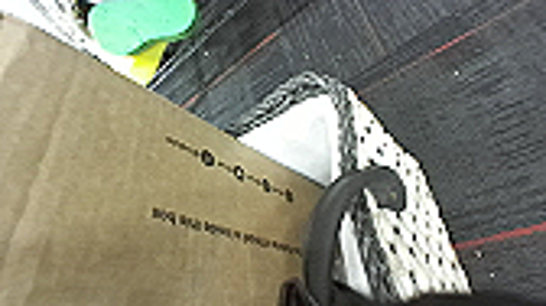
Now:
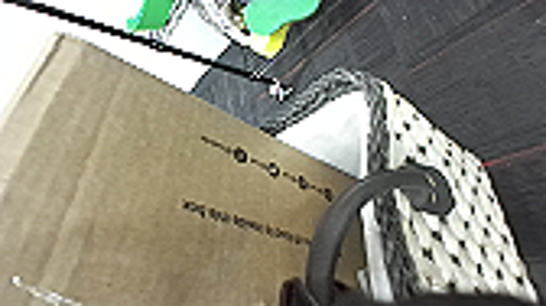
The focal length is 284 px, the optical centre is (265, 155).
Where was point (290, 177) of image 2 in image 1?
[255, 180]
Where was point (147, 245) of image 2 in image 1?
[115, 260]
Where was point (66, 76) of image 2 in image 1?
[8, 62]
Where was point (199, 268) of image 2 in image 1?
[173, 280]
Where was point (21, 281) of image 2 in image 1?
out of view
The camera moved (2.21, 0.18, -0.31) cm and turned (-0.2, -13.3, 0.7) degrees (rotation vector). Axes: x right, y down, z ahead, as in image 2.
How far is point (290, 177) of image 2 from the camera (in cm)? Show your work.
Same point in image 1: (255, 180)
Lens distortion: small
Corrected for the turn = (255, 180) rotated by (0.2, 13.3, -0.7) degrees = (322, 179)
Disparity in x = 322 - 290 = 32 px
Pixels from centre = 322 - 265 = 57 px
Depth = (focal length · move right - pixels from centre · move ahead) / disparity = (284 · 2.21 - 57 · (-0.31)) / 32 = (627.64 - (-17.67)) / 32 = 645.31 / 32 = 20.2 cm
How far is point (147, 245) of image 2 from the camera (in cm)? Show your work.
Same point in image 1: (115, 260)
Lens distortion: small
Corrected for the turn = (115, 260) rotated by (0.2, 13.3, -0.7) degrees = (193, 251)
Disparity in x = 193 - 147 = 46 px
Pixels from centre = 193 - 265 = -72 px
Depth = (focal length · move right - pixels from centre · move ahead) / disparity = (284 · 2.21 - (-72) · (-0.31)) / 46 = (627.64 - 22.32) / 46 = 605.32 / 46 = 13.2 cm
